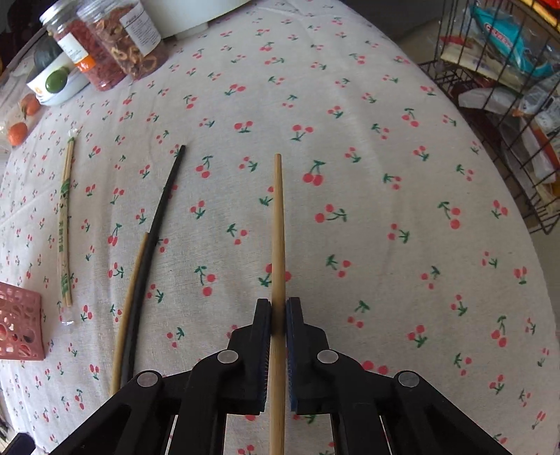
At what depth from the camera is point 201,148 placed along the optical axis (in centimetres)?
17.4

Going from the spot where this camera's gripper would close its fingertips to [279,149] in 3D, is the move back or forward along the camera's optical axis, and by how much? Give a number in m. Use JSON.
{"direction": "forward", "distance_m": 0.034}

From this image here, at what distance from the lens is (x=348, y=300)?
0.423 feet

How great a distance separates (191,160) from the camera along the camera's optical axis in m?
0.17

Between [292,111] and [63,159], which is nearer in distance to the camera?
[292,111]

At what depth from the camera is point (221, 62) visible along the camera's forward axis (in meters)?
0.20

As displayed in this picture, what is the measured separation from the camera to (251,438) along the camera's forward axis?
0.11 meters

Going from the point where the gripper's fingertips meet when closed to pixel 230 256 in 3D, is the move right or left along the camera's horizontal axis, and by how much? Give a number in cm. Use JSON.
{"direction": "left", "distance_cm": 3.1}

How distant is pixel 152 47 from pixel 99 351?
28.9 centimetres

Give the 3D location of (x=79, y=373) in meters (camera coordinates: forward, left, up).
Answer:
(0.136, 0.159, -0.110)

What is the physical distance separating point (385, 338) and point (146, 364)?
143 mm

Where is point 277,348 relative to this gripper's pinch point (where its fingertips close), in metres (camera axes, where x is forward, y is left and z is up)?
(-0.019, 0.003, -0.015)

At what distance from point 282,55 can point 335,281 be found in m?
0.20

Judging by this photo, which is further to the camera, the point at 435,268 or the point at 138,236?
the point at 138,236

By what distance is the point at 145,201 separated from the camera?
0.554ft

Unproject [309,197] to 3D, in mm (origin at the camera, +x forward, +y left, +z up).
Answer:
(150, -16, 22)

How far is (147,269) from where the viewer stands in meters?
0.15

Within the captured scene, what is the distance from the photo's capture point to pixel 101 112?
0.704 feet

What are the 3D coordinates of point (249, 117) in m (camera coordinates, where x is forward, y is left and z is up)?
(0.176, 0.024, 0.087)

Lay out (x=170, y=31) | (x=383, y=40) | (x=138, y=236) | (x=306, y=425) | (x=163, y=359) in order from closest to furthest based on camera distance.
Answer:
1. (x=306, y=425)
2. (x=163, y=359)
3. (x=138, y=236)
4. (x=383, y=40)
5. (x=170, y=31)

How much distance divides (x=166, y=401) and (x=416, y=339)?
118 mm

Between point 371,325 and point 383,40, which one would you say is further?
point 383,40

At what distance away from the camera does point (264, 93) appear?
181 mm

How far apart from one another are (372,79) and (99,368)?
0.30 meters

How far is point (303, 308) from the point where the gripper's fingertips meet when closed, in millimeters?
11

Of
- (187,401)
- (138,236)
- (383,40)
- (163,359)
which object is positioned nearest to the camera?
(187,401)
